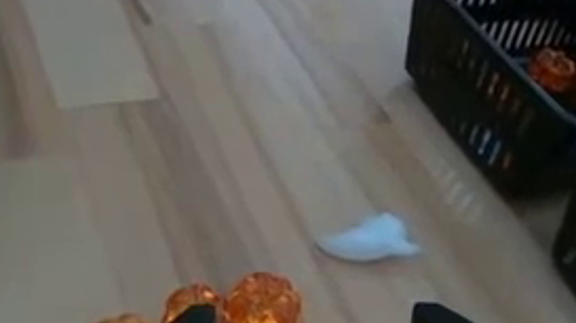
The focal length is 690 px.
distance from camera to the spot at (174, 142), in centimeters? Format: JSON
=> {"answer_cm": 26.2}
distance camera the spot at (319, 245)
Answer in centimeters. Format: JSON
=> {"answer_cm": 24.1}
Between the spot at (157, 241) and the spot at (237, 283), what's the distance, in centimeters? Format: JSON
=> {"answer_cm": 3.1}
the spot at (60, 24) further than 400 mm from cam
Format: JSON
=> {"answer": false}
